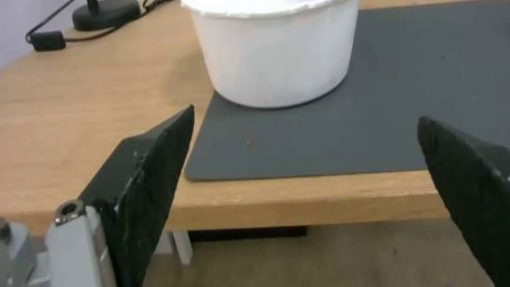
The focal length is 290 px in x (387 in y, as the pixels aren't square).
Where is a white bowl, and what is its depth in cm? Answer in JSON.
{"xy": [275, 22], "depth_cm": 28.3}
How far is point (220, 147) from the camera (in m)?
0.308
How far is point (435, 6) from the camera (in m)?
0.570
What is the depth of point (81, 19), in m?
0.649
